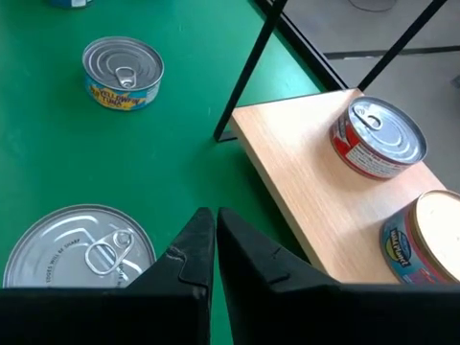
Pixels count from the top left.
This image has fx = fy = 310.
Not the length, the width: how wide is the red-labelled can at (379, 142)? around 3.0 inches
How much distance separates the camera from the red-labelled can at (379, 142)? around 11.5 inches
